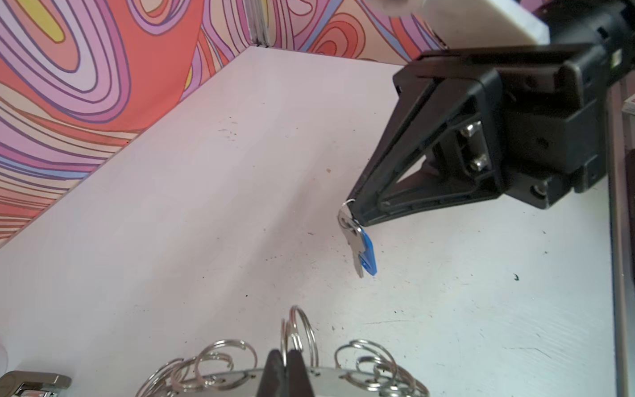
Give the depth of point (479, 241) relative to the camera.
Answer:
Maybe 14.5 inches.
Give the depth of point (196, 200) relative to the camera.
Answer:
Maybe 17.2 inches.
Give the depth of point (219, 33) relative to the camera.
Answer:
Maybe 27.9 inches.
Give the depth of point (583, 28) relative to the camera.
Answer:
Maybe 6.2 inches.
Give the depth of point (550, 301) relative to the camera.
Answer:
Maybe 12.7 inches.
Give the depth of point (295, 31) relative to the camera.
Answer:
Maybe 30.6 inches.
